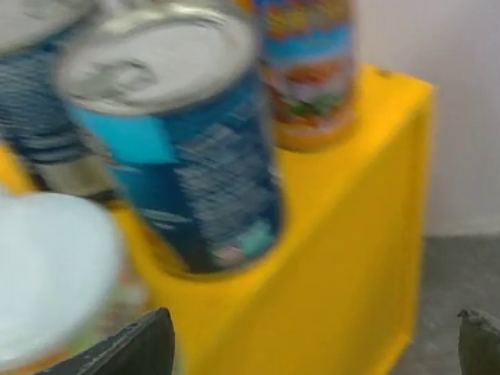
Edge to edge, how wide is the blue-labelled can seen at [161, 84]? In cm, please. ~7 cm.
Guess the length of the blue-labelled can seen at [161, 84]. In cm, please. ~13 cm.
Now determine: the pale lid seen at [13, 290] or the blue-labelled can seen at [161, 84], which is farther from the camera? The blue-labelled can.
